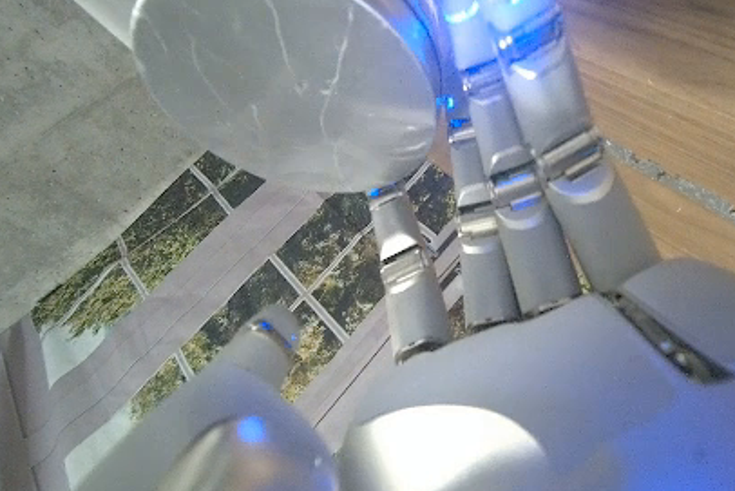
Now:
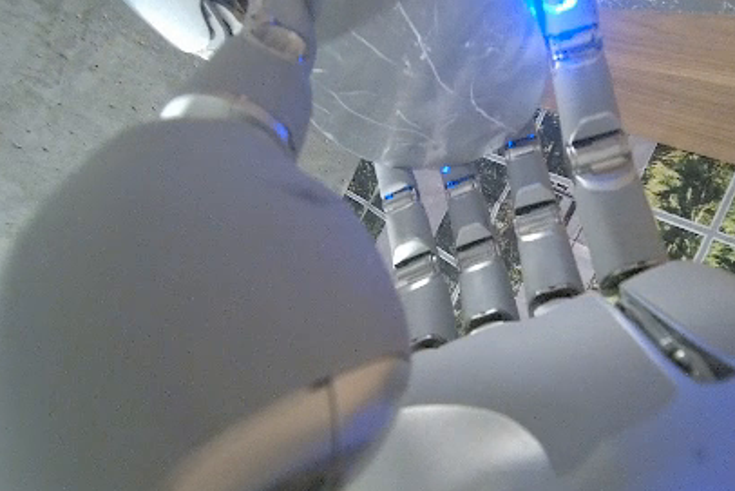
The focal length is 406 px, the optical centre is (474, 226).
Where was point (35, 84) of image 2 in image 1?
out of view
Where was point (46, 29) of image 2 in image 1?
out of view
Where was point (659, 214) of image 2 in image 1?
hidden
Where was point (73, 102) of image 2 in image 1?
out of view
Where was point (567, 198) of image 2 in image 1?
[427, 251]
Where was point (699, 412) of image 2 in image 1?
on the gripper
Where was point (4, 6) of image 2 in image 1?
out of view
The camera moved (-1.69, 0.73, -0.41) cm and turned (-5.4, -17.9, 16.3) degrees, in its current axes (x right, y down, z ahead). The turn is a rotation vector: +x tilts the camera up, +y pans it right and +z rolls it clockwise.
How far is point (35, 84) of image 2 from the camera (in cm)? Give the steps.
Match in image 1: out of view, so can't triangulate
Depth ≈ 65.7 cm
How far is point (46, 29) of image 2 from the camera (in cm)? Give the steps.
Match in image 1: out of view, so can't triangulate
Depth ≈ 65.0 cm
